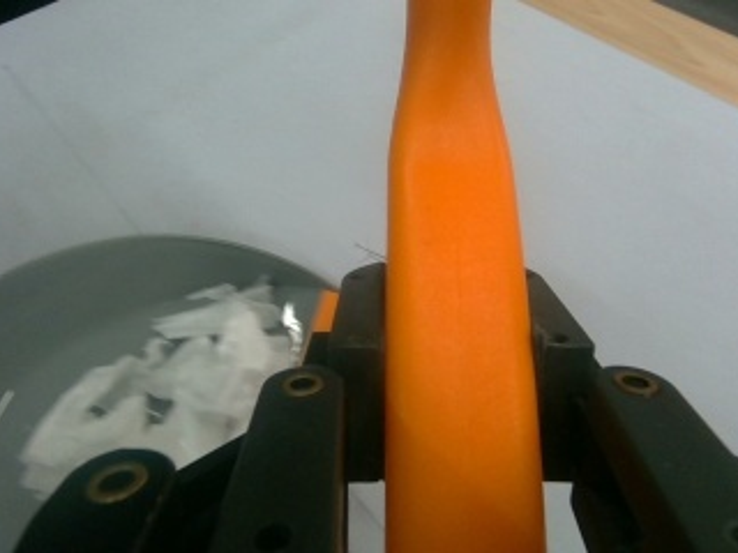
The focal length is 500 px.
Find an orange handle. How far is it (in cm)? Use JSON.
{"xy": [460, 404], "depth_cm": 7.5}
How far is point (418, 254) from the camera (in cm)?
8.5
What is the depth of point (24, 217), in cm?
26.2
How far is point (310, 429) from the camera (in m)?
0.063
